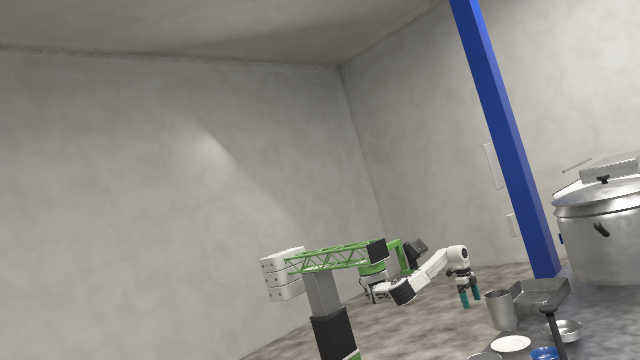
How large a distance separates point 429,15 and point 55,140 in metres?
6.155

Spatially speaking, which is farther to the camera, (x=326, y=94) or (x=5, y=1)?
(x=326, y=94)

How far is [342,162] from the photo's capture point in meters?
8.488

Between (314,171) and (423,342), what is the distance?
3.943 m

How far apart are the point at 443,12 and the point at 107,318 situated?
22.597ft

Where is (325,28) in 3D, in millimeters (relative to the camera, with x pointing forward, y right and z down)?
(6973, 91, -2511)

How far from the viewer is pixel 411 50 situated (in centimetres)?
779.8

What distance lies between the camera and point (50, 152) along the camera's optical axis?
5027 mm

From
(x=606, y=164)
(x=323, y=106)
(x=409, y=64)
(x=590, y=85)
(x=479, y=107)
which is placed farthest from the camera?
(x=323, y=106)

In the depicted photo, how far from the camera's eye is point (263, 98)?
7.478m

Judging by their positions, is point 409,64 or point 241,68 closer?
point 241,68

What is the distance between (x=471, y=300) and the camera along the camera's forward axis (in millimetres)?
5734

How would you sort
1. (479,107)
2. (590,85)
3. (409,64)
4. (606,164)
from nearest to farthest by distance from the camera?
(606,164) → (590,85) → (479,107) → (409,64)

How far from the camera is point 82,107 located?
17.686 feet

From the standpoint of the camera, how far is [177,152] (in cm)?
612.7

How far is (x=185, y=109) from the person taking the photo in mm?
6380

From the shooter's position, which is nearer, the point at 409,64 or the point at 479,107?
the point at 479,107

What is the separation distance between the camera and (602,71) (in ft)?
19.066

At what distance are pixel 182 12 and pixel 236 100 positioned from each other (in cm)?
196.5

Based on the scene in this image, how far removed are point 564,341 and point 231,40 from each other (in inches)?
233.42

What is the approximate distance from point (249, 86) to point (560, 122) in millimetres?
4985

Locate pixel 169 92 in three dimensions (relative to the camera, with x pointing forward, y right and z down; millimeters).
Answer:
(6267, -2242, -1303)

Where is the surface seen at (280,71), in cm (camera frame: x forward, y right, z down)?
(791.9, -74.3, -204.2)
